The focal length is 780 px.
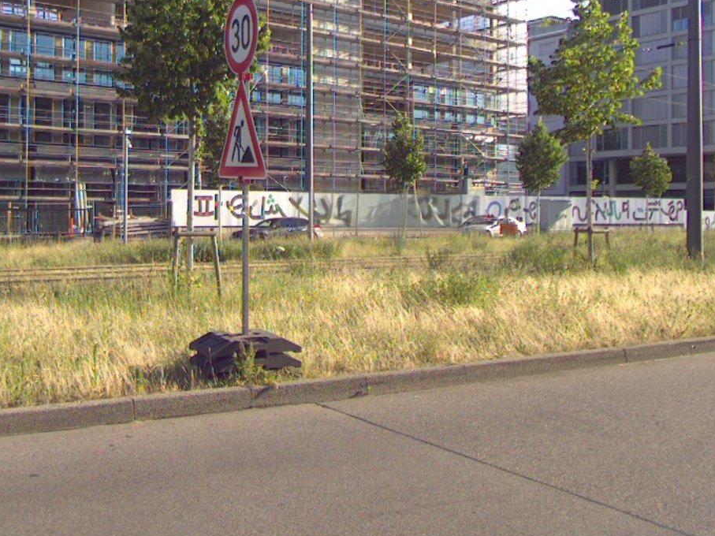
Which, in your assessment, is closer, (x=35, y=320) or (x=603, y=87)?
(x=35, y=320)

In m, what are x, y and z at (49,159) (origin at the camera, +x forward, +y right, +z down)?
(42.75, -17.89, -5.96)

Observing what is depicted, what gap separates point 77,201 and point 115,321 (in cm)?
3863

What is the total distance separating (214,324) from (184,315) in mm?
704

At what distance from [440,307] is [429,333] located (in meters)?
2.06

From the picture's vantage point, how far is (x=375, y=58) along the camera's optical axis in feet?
206

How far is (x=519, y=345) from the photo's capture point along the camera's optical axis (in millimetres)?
7684

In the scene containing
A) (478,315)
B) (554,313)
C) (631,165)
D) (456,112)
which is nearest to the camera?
(478,315)

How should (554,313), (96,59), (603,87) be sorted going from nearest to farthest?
(554,313) < (603,87) < (96,59)

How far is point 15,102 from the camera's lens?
42.5 meters

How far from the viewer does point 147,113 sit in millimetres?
10753

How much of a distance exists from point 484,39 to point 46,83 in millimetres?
41879

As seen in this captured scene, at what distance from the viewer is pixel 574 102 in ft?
57.2

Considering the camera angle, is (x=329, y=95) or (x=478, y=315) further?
(x=329, y=95)

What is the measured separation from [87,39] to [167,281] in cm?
3999

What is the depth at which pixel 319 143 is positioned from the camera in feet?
190

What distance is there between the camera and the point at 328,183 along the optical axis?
60062mm

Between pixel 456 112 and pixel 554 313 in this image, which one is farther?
pixel 456 112

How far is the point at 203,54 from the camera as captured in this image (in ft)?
34.2

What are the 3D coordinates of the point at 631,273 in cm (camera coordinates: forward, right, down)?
(1416, 445, 3)

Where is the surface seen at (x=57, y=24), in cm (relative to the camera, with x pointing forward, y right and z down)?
(4336, -1786, -1400)

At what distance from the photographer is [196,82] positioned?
35.2 ft

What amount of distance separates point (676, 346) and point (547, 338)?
149 cm
